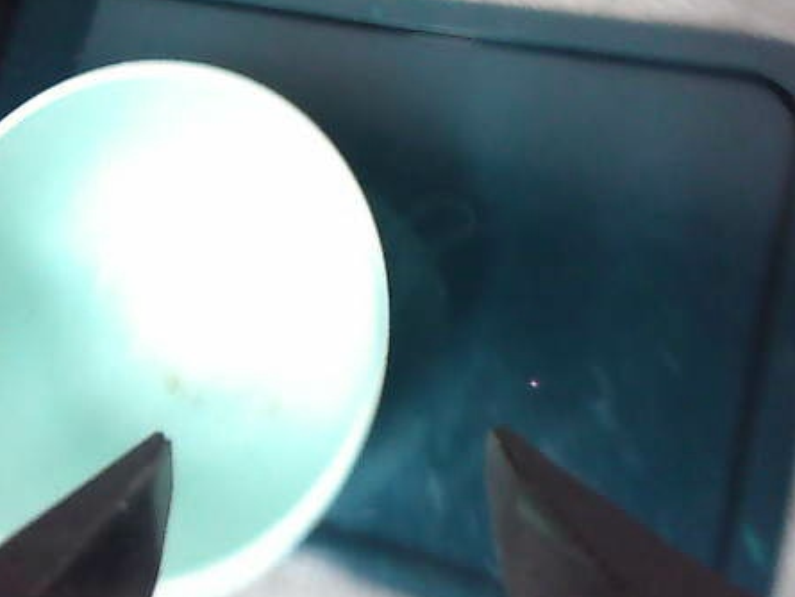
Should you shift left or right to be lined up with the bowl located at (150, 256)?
left

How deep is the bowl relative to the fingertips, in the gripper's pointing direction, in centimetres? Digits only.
11.8

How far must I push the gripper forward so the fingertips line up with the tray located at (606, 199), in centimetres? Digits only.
10.3

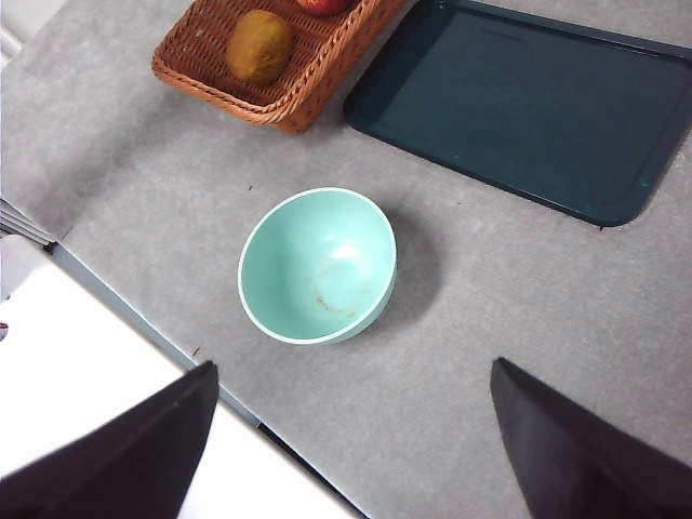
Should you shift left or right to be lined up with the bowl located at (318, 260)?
left

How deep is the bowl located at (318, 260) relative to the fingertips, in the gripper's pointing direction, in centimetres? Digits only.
27.6

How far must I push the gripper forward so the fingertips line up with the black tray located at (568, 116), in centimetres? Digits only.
29.7

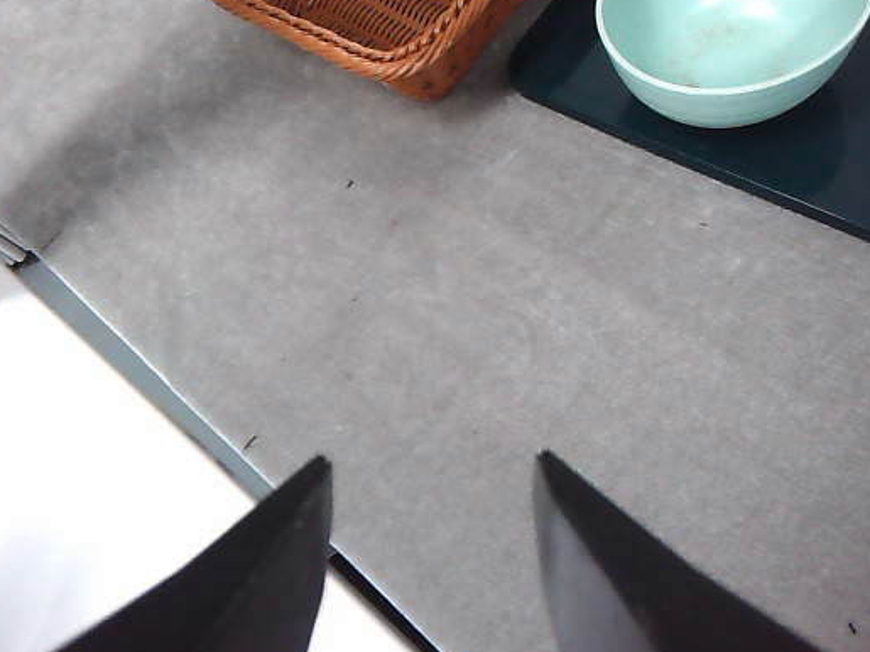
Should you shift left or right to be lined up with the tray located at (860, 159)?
right

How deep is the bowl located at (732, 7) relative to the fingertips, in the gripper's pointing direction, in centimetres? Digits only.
32.4

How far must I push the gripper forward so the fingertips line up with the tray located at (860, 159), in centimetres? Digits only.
24.7

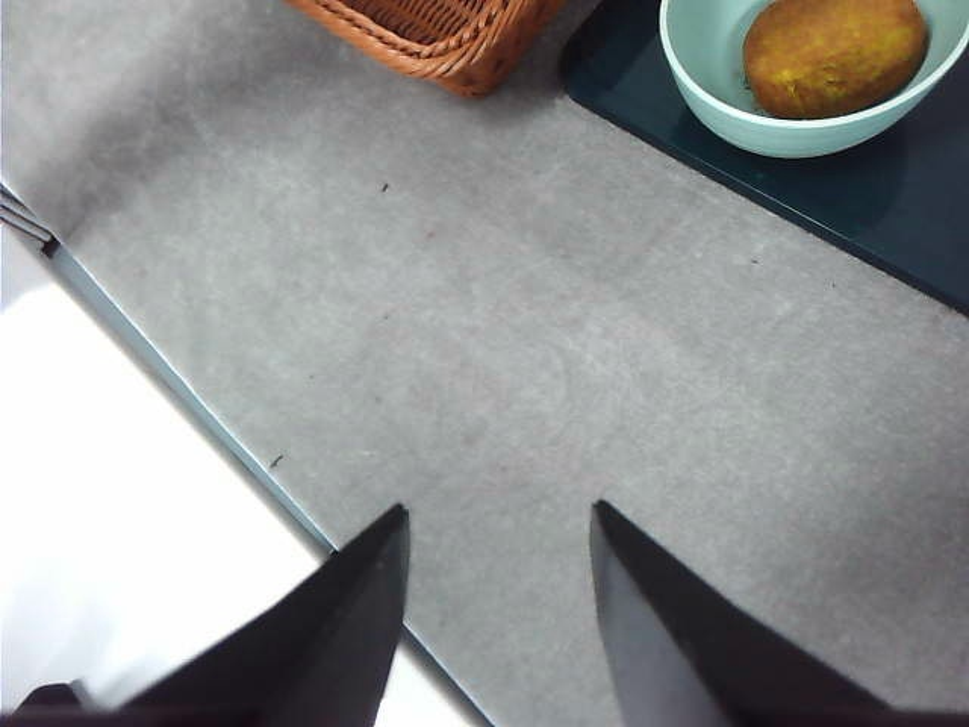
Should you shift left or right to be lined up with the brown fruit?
right

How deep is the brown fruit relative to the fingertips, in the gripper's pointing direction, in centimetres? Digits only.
20.0

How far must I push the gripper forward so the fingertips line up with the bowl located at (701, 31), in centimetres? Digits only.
24.8

